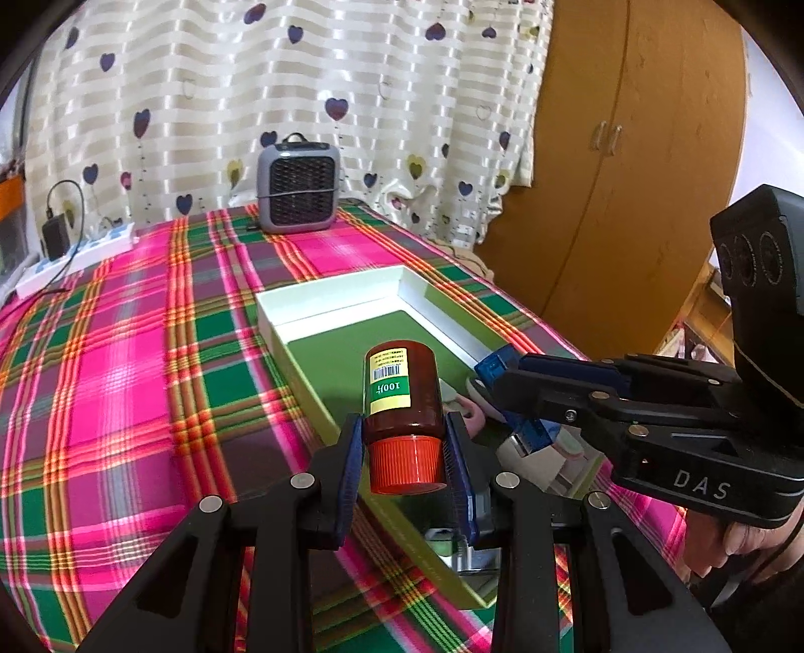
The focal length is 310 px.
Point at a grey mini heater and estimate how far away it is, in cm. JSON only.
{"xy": [297, 173], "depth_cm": 35.2}
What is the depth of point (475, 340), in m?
0.250
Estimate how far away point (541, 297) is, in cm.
96.3
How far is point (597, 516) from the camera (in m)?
0.056
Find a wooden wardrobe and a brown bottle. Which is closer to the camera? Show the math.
Wooden wardrobe: pixel (604, 248), depth: about 72.7 cm
Brown bottle: pixel (403, 427), depth: about 9.9 cm
Depths: 9.9 < 72.7
Closer: brown bottle
